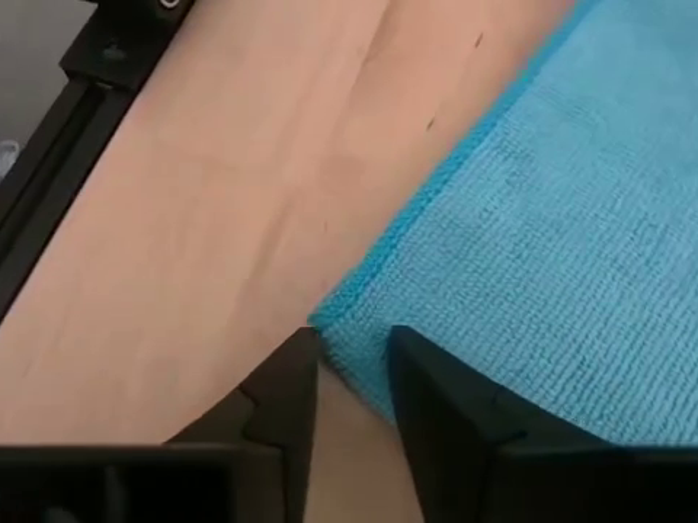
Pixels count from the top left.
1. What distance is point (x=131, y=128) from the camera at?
It's about 11.4 cm away.
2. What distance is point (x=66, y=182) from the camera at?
It's about 10.8 cm away.
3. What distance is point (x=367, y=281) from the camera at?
It's about 10.6 cm away.
